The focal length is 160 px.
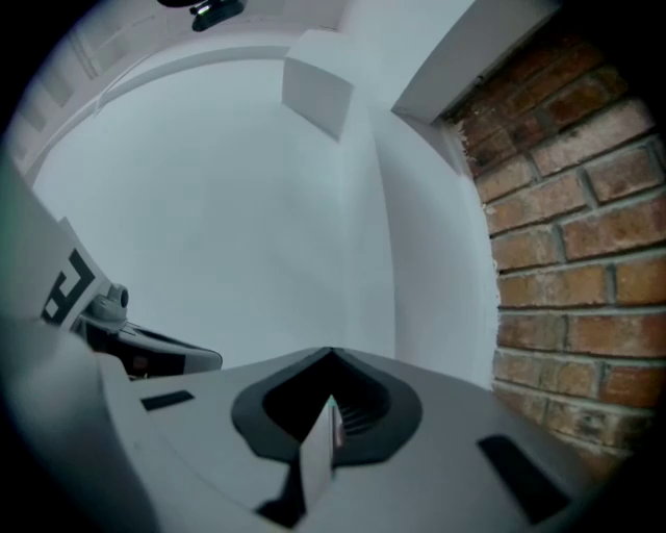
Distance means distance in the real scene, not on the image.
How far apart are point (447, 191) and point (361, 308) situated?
0.228 metres

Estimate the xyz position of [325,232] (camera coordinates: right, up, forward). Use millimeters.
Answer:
(-17, 67, 301)

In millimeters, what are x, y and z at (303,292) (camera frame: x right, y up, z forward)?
(-55, -45, 278)

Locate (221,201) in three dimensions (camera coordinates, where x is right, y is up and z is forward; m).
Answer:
(-0.223, 0.130, 0.258)

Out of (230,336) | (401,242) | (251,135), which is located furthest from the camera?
(251,135)

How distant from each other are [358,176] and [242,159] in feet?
0.851

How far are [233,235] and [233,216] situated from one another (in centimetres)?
4.0

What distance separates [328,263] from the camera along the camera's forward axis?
0.966ft

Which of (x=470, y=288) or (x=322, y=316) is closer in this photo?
(x=470, y=288)

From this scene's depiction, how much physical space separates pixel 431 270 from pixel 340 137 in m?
0.366

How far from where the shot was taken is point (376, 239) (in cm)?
18.7

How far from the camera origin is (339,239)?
0.304 meters

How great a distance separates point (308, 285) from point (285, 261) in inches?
2.37

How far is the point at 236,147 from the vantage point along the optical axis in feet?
0.907

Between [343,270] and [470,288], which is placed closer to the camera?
[470,288]

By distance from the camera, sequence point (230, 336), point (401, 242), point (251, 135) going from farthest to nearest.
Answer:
point (251, 135) → point (230, 336) → point (401, 242)

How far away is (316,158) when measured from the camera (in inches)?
12.54

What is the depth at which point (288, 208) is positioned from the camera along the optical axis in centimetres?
29.0

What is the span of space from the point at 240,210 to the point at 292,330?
246 millimetres

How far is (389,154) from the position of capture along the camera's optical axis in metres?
0.182

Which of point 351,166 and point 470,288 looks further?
point 351,166

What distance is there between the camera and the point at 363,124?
20.3cm

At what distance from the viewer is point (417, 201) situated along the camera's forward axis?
18.0 centimetres
